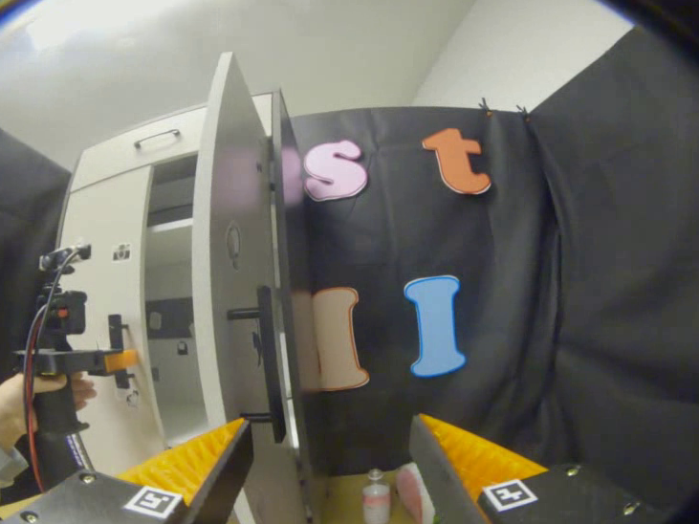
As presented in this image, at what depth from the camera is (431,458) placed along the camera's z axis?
0.106 m

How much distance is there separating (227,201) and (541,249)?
93.6 centimetres

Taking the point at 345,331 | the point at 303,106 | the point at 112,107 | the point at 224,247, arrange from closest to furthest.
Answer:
1. the point at 224,247
2. the point at 345,331
3. the point at 112,107
4. the point at 303,106

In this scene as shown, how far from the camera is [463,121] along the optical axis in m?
0.984

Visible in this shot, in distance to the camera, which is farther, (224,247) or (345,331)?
(345,331)

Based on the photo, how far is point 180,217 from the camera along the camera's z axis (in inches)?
32.16

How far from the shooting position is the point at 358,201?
35.54 inches

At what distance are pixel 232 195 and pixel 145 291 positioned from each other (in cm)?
70.9

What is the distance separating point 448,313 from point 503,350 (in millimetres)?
223

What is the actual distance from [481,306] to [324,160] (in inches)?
27.63

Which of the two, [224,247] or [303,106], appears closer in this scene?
[224,247]

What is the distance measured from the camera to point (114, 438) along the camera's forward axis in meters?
0.372

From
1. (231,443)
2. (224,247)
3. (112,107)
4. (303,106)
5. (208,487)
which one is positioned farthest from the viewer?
(303,106)

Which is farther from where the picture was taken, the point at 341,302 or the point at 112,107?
the point at 112,107

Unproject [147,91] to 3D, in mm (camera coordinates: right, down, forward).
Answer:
(-1495, -1585, 1655)

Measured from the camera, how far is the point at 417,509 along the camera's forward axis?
444mm

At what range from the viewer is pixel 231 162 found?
285mm

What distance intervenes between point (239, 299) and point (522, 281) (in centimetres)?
84.5

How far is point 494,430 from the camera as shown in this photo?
2.554 ft

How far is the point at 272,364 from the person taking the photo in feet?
0.747

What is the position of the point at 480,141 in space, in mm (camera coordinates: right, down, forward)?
(471, -501, 959)

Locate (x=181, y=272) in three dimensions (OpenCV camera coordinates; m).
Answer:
(-0.480, 0.025, 0.788)

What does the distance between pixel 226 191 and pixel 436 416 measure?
876mm
